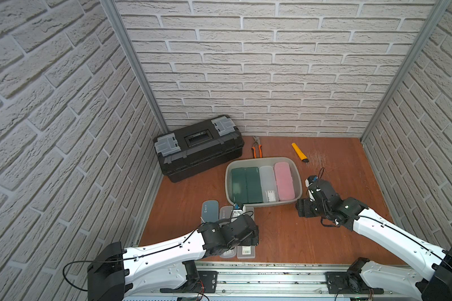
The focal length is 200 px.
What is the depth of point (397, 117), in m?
0.98
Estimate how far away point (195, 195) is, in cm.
98.8
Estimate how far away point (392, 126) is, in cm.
102.0
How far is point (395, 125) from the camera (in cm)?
99.4
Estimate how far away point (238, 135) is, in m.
1.02
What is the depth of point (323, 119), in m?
1.17
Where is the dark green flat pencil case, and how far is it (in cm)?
(254, 190), 97.9 cm
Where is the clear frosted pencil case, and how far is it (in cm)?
(268, 189), 99.9 cm
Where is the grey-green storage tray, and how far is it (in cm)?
(248, 181), 101.0 cm
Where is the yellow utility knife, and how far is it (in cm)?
(302, 156), 114.2 cm
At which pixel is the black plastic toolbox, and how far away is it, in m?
(184, 154), 0.930 m
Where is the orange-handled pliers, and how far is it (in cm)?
(256, 143), 119.9 cm
